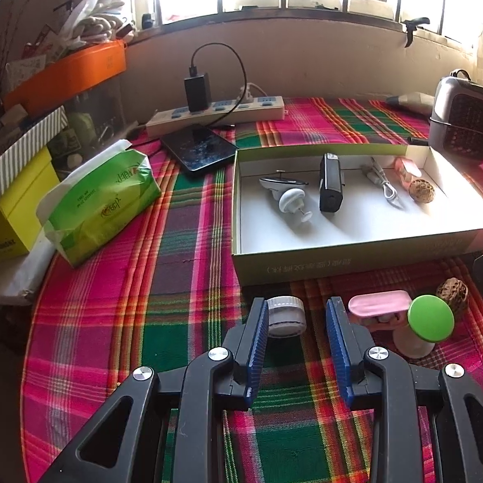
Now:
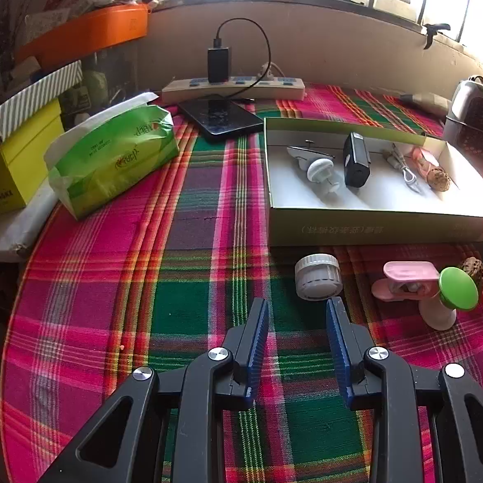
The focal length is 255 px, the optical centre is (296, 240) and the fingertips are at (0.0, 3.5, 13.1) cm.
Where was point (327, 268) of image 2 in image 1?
[288, 309]
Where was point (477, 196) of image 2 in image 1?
[464, 204]
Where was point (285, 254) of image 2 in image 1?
[256, 293]
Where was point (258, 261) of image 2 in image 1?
[231, 302]
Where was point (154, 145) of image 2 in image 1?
[134, 192]
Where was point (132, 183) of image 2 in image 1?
[119, 229]
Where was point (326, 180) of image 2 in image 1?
[298, 210]
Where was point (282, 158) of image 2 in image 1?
[256, 190]
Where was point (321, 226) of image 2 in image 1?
[285, 265]
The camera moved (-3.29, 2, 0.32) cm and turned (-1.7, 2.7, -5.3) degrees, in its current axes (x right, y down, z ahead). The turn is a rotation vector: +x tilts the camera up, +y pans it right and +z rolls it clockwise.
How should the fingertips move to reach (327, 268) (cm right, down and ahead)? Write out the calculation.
In image 1: (288, 309)
Lens distortion: small
Corrected for the turn = (288, 309) rotated by (1.7, -2.7, 5.3) degrees = (270, 300)
Disparity in x = 270 − 327 = -57 px
Pixels from centre = 270 − 296 = -26 px
Depth = (focal length × move right − pixels from centre × move ahead) / disparity = (255 × (-3.29) − (-26) × 0.32) / (-57) = (-838.95 − (-8.32)) / (-57) = -830.63 / (-57) = 14.6 cm
Right of the camera = (x − centre x) × depth / focal length = (327 − 296) × 14.6 / 255 = 1.8 cm
Down from the camera = (y − centre y) × depth / focal length = (268 − 240) × 14.6 / 255 = 1.6 cm
Offset = (right, down, depth) − fingertips = (1.8, 1.6, 14.6) − (0.0, 3.5, 13.1) = (1.8, -1.9, 1.5) cm
Between the fingers? no
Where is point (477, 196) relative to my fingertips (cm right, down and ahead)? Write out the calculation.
In image 1: (464, 204)
Lens distortion: too large to triangulate
Depth ≈ 23.9 cm
Right of the camera ≈ 21.1 cm
Down from the camera ≈ -5.1 cm
Offset = (right, down, depth) − fingertips = (21.1, -5.1, 23.9) − (0.0, 3.5, 13.1) = (21.1, -8.6, 10.8) cm
Between the fingers? no
